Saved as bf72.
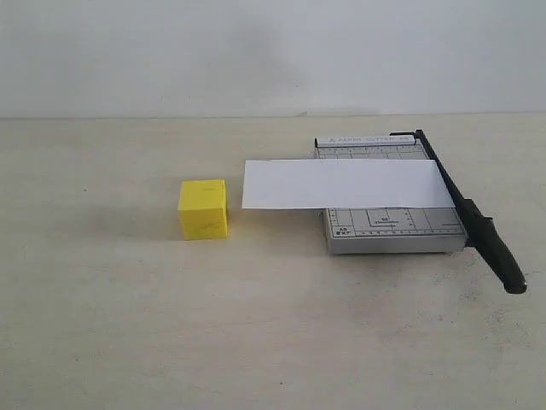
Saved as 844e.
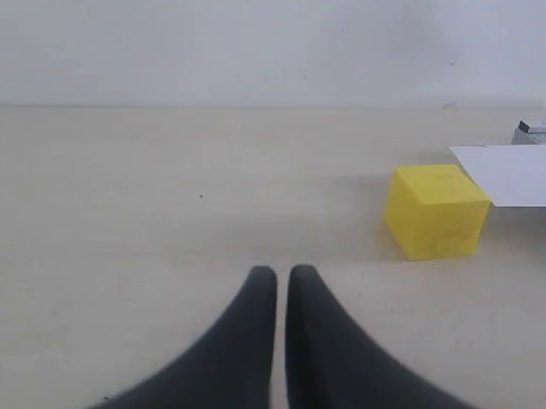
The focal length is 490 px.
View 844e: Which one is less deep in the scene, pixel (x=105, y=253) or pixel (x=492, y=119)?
Pixel (x=105, y=253).

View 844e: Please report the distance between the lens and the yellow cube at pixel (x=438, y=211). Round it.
About 39 cm.

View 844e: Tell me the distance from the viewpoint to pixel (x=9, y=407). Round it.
About 29 cm.

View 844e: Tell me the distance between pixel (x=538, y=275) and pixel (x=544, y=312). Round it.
About 4 cm.

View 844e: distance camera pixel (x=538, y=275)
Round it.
About 39 cm.

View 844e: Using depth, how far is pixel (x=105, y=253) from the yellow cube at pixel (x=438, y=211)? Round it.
About 27 cm.

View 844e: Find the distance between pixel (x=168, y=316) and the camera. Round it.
About 34 cm.

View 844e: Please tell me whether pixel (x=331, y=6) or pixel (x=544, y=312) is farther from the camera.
Pixel (x=331, y=6).

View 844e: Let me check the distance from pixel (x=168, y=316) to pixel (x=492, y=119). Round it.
About 53 cm.

